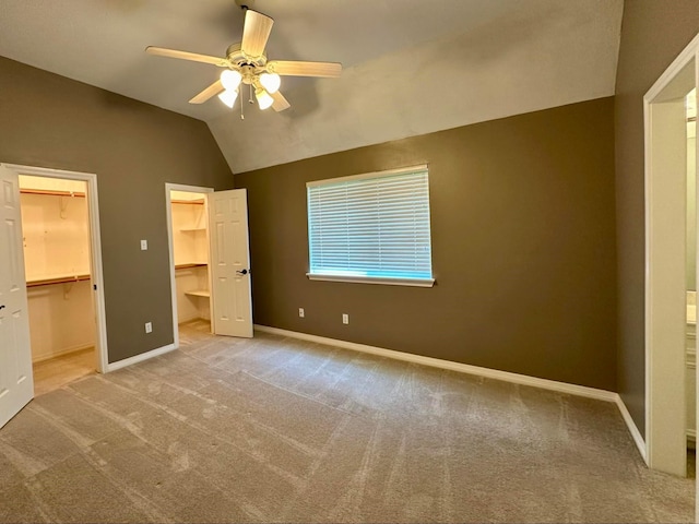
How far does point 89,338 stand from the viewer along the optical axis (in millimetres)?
4270

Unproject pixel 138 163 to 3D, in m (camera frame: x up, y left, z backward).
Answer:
(1.14, 2.44, -3.75)

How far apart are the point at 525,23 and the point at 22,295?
4618mm

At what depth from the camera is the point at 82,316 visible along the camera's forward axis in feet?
13.8

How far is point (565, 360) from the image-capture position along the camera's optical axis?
9.18ft

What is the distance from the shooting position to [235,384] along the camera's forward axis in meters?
3.06

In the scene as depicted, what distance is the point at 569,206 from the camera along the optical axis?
2699 mm

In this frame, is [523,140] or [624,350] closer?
[624,350]

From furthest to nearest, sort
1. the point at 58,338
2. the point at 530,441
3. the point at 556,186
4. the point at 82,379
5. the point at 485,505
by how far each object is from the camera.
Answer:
the point at 58,338 → the point at 82,379 → the point at 556,186 → the point at 530,441 → the point at 485,505

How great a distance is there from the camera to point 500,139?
293cm

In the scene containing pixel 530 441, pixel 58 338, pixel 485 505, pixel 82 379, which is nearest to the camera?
pixel 485 505

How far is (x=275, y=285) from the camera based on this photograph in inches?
184

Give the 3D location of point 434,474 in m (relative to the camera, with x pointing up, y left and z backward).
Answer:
(-1.22, -0.49, -1.87)

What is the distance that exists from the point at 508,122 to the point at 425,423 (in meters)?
2.62

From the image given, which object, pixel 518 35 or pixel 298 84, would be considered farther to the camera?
pixel 298 84

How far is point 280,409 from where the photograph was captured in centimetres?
261

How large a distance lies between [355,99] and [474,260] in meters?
2.02

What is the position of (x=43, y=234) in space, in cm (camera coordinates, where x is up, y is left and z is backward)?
(33, 364, -385)

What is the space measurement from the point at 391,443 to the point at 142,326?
10.5ft

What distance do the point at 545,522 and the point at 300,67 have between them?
9.51ft

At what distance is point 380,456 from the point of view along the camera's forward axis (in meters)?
2.03

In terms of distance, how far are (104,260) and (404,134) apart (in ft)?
11.3

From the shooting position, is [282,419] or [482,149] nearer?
[282,419]
